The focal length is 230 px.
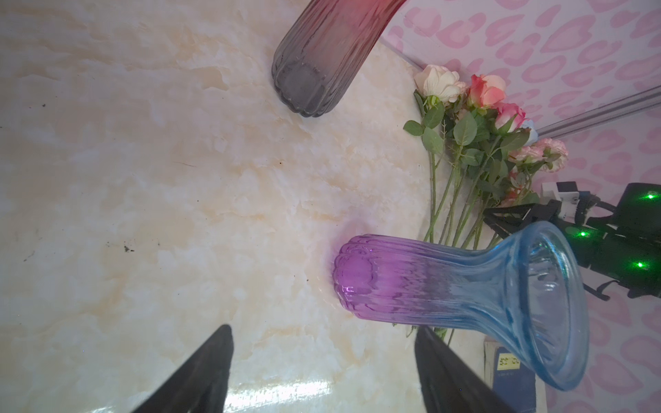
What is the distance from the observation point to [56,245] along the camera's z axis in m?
0.20

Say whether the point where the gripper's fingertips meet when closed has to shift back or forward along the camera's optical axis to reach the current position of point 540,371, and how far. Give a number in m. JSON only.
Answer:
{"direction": "forward", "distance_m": 0.043}

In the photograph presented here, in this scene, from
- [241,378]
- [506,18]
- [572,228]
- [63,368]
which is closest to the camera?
[63,368]

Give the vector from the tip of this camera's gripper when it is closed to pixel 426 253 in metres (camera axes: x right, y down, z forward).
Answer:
(0.101, -0.009, 0.127)

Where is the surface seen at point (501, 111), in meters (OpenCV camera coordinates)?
(0.349, -0.172, 0.447)

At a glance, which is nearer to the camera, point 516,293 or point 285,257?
point 516,293

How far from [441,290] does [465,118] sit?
39.5cm

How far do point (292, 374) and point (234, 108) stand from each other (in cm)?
31.4

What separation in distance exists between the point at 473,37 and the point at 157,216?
0.62m

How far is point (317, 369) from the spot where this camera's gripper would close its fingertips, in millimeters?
245

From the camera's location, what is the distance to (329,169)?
0.35 metres

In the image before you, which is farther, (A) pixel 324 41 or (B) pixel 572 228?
(B) pixel 572 228

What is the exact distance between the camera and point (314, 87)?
286 millimetres

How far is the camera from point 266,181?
0.30 meters

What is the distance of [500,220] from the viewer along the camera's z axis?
42.7 centimetres

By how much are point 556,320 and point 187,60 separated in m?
0.42

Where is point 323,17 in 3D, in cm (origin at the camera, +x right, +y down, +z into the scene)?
(0.2, -17.6, 22.9)

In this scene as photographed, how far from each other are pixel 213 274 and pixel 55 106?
8.04 inches

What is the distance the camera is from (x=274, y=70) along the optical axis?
30.9cm

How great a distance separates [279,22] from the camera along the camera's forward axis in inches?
13.63

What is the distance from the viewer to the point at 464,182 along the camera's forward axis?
523 millimetres

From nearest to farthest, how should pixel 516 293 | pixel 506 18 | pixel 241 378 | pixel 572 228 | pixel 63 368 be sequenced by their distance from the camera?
pixel 516 293 < pixel 63 368 < pixel 241 378 < pixel 572 228 < pixel 506 18

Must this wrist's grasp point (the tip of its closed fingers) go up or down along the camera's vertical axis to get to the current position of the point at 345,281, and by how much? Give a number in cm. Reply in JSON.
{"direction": "down", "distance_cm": 3.7}

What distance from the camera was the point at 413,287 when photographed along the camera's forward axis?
222mm

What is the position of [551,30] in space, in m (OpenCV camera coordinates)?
(0.439, -0.314, 0.441)

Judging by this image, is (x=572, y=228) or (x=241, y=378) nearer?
(x=241, y=378)

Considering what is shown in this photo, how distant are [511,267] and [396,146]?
318mm
